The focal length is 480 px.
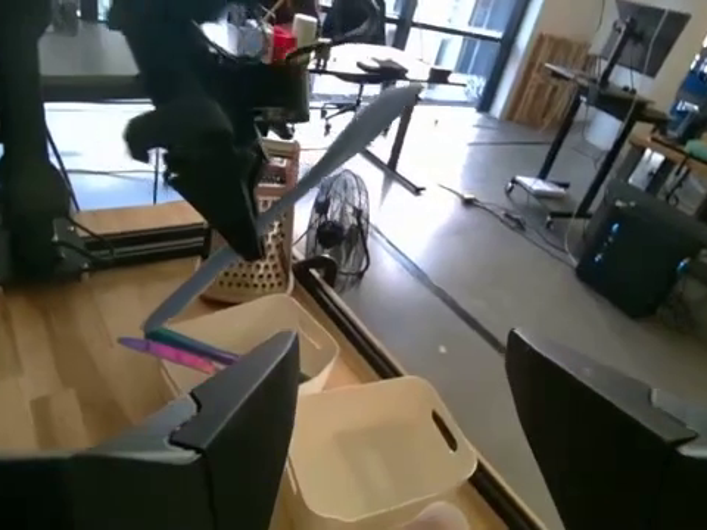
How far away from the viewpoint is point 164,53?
1.056ft

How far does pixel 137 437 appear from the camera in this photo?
6.1 cm

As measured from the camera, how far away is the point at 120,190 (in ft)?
8.22

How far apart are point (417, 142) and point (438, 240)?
1.77m

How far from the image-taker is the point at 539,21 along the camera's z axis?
4.92 m

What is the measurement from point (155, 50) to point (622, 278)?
288.4 cm

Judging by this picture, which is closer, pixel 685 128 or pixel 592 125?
pixel 685 128

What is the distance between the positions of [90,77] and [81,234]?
475mm

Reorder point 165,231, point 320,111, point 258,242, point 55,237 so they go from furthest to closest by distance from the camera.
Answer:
point 320,111
point 165,231
point 55,237
point 258,242

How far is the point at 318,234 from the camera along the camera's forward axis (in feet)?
6.89

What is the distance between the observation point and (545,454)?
88 millimetres

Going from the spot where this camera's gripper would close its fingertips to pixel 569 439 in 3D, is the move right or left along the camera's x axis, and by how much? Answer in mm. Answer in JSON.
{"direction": "right", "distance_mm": 23}

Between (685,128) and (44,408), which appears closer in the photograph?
(44,408)

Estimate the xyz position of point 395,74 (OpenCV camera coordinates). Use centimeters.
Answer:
(25.6, -115.5, 288.7)

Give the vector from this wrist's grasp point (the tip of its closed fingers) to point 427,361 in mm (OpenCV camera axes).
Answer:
(299, 385, 1886)

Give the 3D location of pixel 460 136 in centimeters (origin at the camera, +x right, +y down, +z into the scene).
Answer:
(110.4, -132.9, 490.7)

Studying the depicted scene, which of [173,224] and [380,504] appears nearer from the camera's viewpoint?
[380,504]

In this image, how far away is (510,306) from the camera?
247.7 centimetres

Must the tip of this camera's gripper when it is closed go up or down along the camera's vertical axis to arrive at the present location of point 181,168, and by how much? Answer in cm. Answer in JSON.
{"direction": "up", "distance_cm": 8.2}

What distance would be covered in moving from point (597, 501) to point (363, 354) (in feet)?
2.15

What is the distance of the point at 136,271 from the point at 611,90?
10.509 feet

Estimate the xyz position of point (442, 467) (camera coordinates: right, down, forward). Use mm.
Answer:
(103, 233, 547)

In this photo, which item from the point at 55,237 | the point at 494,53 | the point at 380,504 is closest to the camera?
the point at 380,504

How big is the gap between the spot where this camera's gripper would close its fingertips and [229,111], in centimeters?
29.2

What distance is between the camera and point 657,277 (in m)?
2.50

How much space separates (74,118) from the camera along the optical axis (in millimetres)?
3150

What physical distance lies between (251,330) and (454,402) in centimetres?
134.5
